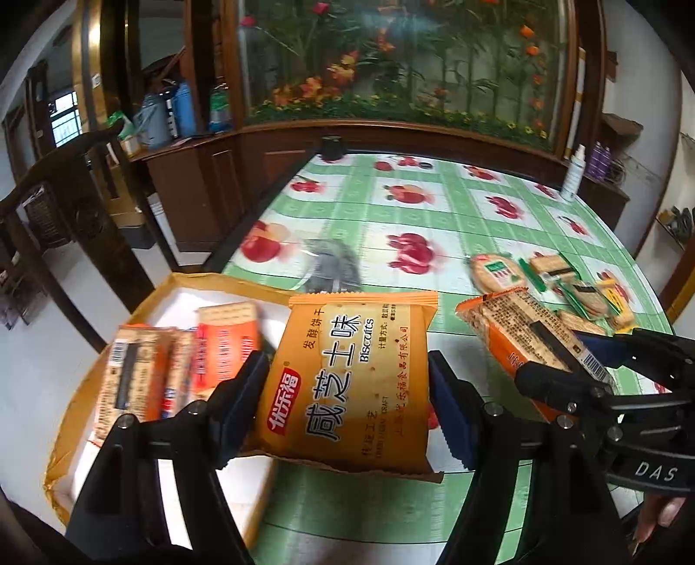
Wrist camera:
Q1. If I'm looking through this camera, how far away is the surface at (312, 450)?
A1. It's 8 cm away.

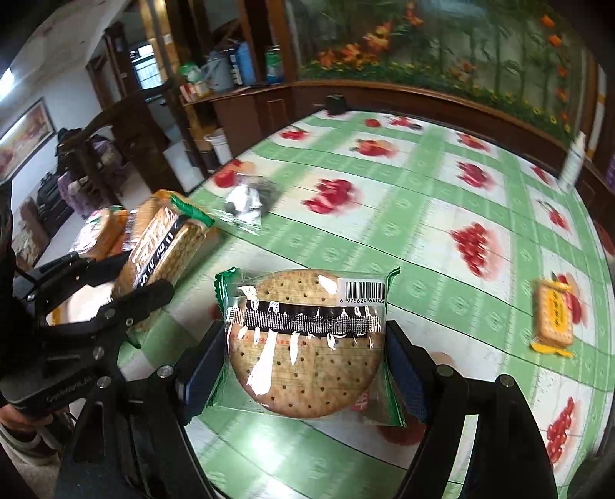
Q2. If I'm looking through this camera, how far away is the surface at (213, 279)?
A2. It's 27 cm away.

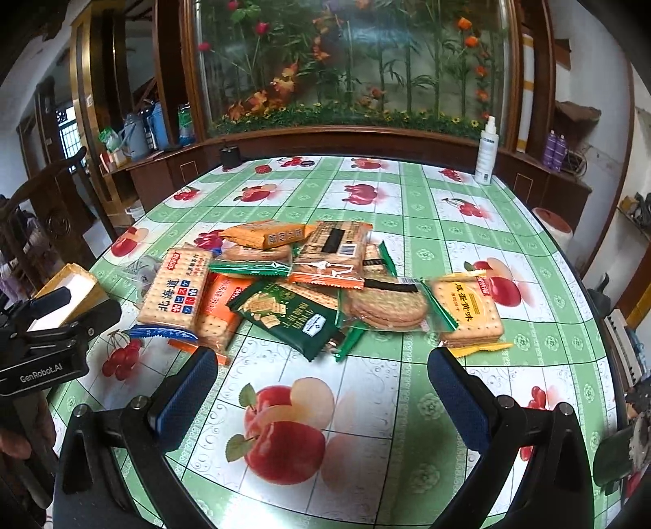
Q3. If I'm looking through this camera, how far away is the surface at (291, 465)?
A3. It's 13 cm away.

